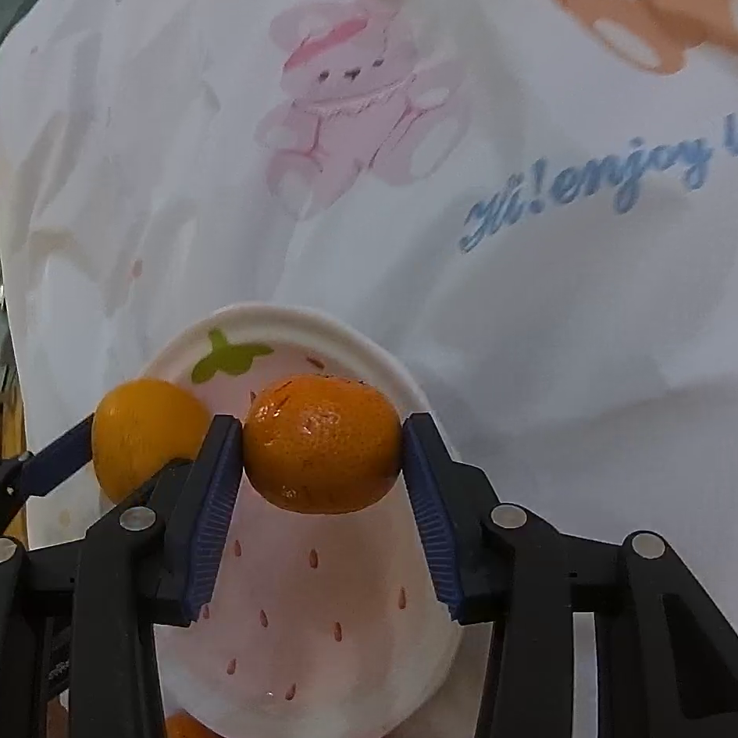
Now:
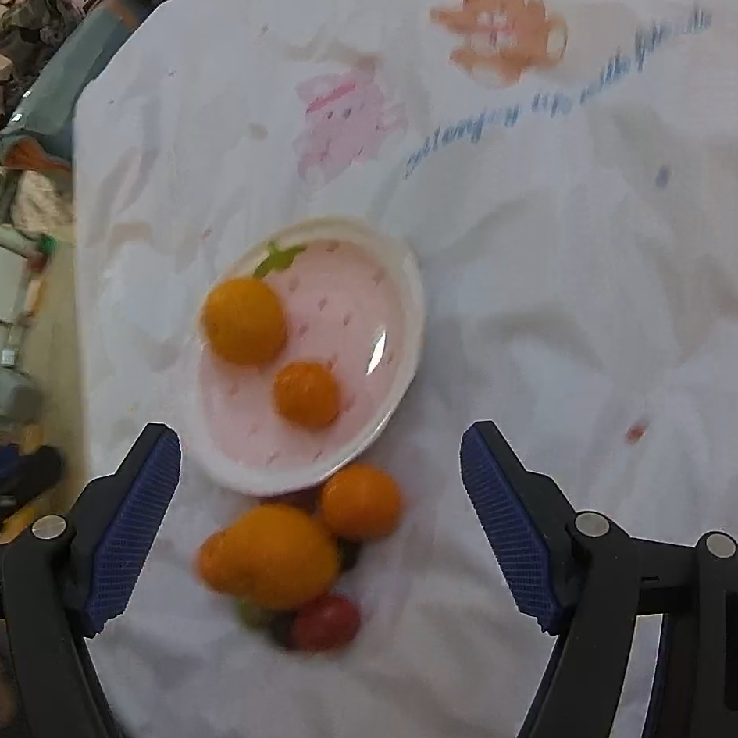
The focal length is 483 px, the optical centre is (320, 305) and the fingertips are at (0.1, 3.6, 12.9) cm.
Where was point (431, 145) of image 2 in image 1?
[526, 195]
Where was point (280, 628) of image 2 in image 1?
out of view
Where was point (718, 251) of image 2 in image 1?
out of view
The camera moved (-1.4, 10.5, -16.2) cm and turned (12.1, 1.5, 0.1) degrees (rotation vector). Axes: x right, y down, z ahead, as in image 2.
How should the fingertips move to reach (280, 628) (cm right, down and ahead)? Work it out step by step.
Same point in image 1: out of view, so can't triangulate
Estimated depth ≈ 23.1 cm
Right of the camera ≈ -2.3 cm
Down from the camera ≈ 18.5 cm
Offset = (right, down, depth) − fingertips = (-2.3, 18.5, 23.1) − (0.1, 3.6, 12.9) = (-2.4, 14.9, 10.2) cm
Would closing now pinch that exact spot? no
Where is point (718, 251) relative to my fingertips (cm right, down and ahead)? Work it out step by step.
Same point in image 1: out of view, so can't triangulate
Estimated depth ≈ 17.7 cm
Right of the camera ≈ 19.7 cm
Down from the camera ≈ -2.7 cm
Offset = (right, down, depth) − fingertips = (19.7, -2.7, 17.7) − (0.1, 3.6, 12.9) = (19.6, -6.3, 4.8) cm
Would closing now pinch that exact spot? no
